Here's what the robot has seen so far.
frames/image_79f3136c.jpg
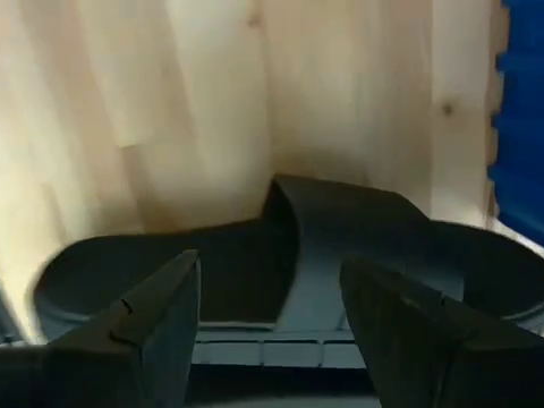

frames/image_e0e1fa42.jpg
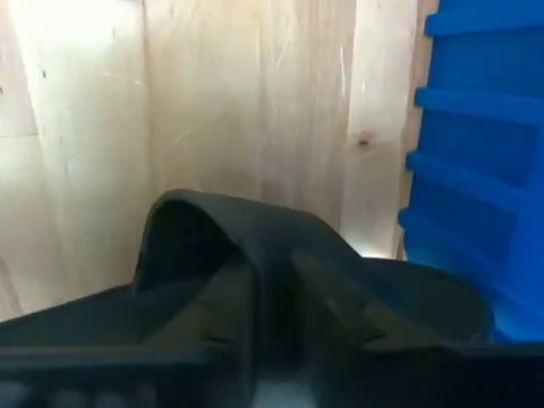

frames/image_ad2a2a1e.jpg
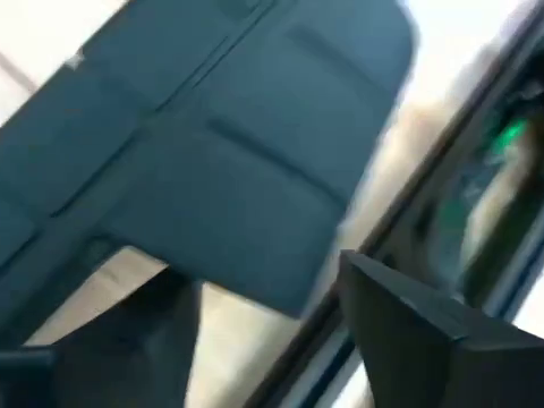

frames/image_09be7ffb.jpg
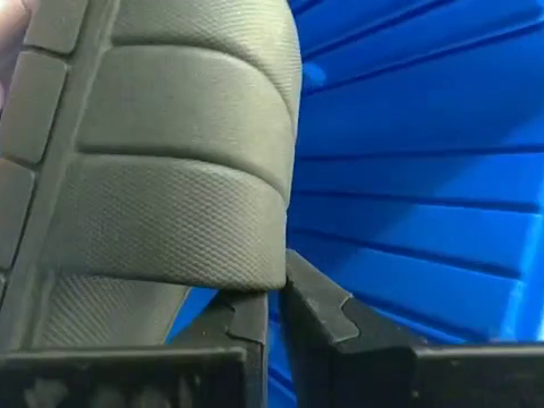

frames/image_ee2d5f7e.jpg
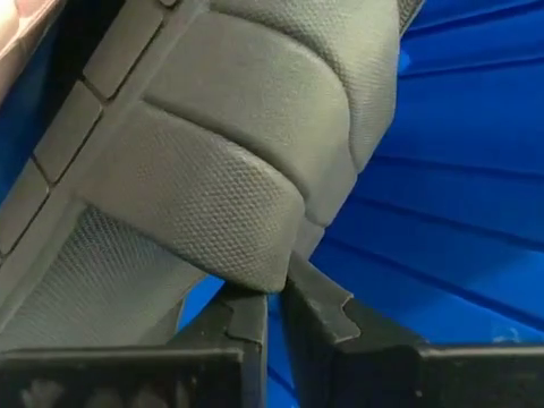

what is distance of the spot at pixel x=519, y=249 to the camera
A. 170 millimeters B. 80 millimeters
A
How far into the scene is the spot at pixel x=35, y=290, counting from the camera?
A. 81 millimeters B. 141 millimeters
A
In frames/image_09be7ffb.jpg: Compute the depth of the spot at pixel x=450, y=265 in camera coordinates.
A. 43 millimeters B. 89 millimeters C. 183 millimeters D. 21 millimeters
C
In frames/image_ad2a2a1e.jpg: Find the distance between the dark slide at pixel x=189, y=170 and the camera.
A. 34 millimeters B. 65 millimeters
B
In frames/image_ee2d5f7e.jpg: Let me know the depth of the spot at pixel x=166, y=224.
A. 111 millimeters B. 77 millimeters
B
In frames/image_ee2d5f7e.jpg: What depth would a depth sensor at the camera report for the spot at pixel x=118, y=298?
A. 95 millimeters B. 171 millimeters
A
